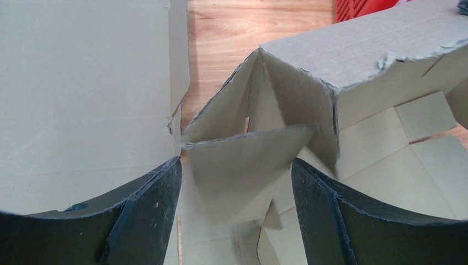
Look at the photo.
| camera-to-cardboard at (x=95, y=77) distance | 0.308m. |
| the cardboard at (x=95, y=77) lateral offset relative to the gripper | Left: 0.185m. |
